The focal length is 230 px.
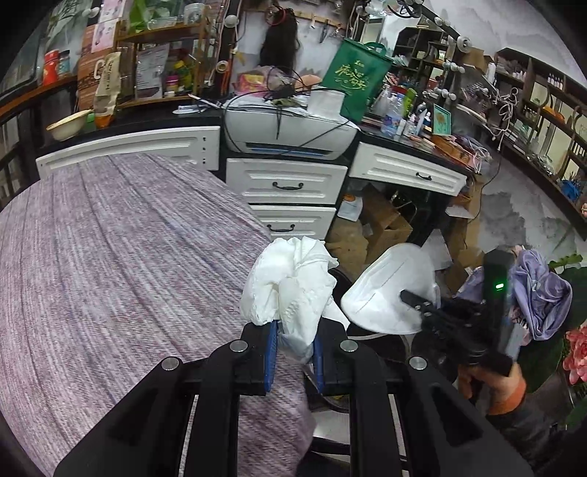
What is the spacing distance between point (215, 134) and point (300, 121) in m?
0.249

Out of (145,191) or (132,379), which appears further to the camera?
(145,191)

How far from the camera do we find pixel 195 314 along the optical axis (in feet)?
0.605

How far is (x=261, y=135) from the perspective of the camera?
59.0cm

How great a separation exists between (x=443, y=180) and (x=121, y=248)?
1.258m

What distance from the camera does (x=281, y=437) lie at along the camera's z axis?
0.122 m

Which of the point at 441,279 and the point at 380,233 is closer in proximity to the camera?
the point at 380,233

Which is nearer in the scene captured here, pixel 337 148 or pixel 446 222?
pixel 337 148

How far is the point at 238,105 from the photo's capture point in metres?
0.525

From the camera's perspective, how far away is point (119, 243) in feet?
0.715

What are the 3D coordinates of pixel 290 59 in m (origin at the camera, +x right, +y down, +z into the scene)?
(-0.018, -0.788, 0.706)

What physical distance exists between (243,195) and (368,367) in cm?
75.6

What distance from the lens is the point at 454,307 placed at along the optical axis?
228 mm

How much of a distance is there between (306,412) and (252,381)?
123 mm

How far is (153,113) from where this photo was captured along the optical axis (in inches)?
21.26

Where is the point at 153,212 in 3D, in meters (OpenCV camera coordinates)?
(-0.196, -0.048, 0.268)

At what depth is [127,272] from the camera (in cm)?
19.5
